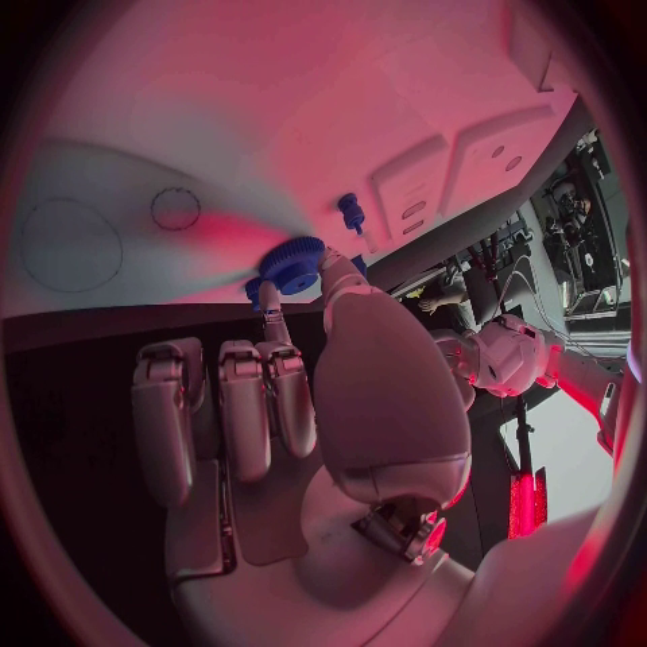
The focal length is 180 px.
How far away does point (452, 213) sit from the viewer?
0.563ft

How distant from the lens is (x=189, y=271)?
102mm

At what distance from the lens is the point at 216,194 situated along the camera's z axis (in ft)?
0.218

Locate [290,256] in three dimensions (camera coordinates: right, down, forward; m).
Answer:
(-0.021, -0.039, 0.128)

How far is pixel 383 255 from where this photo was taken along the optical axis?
0.794 feet

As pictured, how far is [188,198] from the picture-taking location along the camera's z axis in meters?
0.060

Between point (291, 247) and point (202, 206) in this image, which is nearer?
point (202, 206)

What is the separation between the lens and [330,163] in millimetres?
78

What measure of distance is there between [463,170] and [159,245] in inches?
8.07

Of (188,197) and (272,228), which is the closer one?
(188,197)

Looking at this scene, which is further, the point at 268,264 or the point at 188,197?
the point at 268,264

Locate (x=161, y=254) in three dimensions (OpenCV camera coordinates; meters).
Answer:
(-0.088, -0.031, 0.076)

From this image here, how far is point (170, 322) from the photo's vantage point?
0.164 metres

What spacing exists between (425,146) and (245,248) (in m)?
0.125

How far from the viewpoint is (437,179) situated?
0.103 m

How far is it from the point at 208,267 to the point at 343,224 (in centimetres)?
10.4

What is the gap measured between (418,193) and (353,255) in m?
0.099

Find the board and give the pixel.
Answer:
(204,135)

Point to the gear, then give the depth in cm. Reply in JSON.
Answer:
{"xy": [290, 263], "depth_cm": 13.6}
